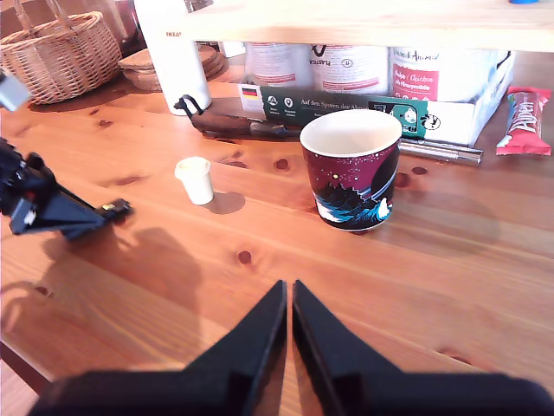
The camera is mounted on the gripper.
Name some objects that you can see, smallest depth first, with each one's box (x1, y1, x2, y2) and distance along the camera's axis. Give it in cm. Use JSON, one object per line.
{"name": "purple patterned cup", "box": [300, 109, 402, 231], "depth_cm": 30.3}
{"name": "white food can", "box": [390, 48, 496, 101], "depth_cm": 39.3}
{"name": "small white cup", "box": [175, 156, 214, 205], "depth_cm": 40.2}
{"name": "red candy bar", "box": [496, 87, 551, 155], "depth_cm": 40.5}
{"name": "cardboard tray", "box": [238, 53, 515, 146], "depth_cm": 41.0}
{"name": "white food can", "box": [310, 45, 389, 94], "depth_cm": 45.0}
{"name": "white food can", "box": [247, 42, 312, 88], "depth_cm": 51.0}
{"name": "wicker basket", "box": [1, 0, 121, 104], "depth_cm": 74.5}

